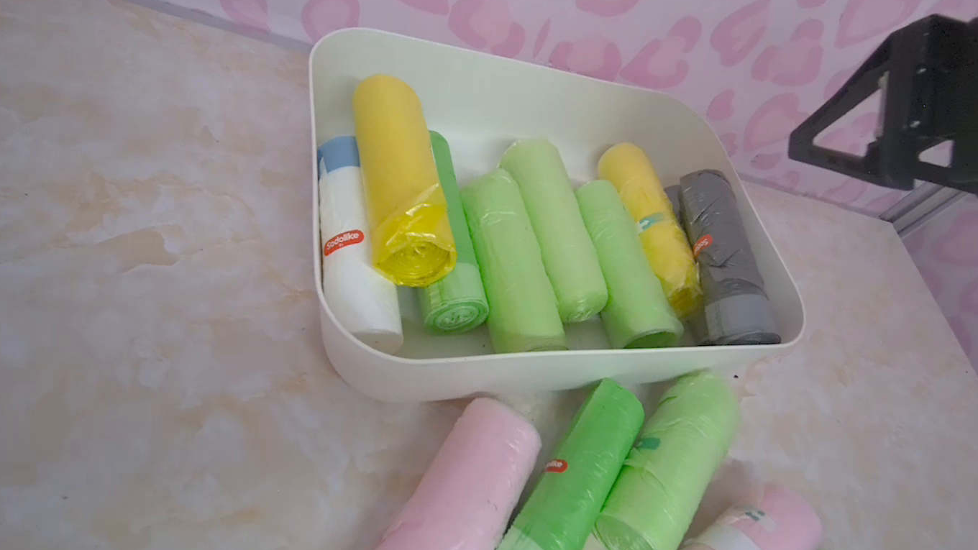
(1) How wide should I open the fingers to get around the yellow roll at (x=406, y=205)? Tell me briefly.
Solution: The true width of the yellow roll at (x=406, y=205) is 0.04 metres.
(2) From end to end, how long is the yellow roll at (x=406, y=205)? Tell me briefly.
Solution: The longest visible dimension of the yellow roll at (x=406, y=205) is 0.13 metres.
